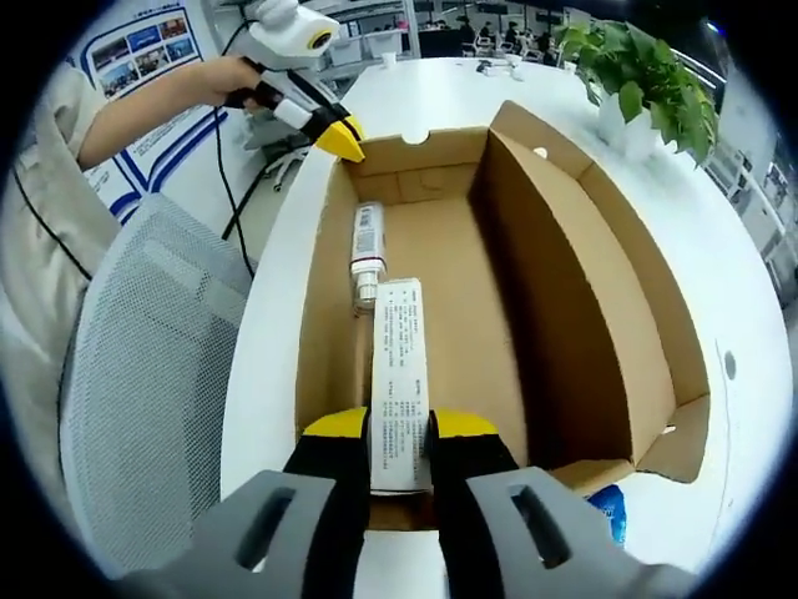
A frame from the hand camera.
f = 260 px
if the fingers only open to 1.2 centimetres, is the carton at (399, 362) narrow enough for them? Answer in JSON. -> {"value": false}
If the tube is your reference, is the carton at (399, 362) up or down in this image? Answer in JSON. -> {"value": "down"}
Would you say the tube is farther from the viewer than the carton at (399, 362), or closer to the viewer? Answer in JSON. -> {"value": "farther"}
